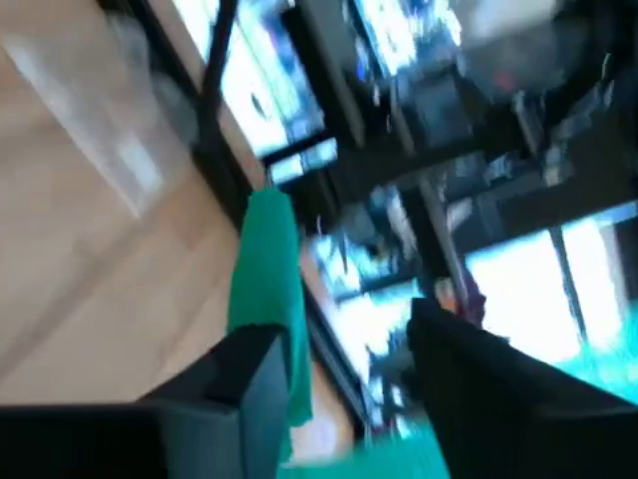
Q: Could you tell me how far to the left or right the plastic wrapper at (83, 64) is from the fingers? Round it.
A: left: 9 inches
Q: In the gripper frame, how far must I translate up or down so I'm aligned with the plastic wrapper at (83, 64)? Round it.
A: up: 3 inches
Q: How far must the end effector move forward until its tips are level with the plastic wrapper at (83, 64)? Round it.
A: 13 inches
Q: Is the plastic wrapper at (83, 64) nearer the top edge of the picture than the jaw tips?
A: yes
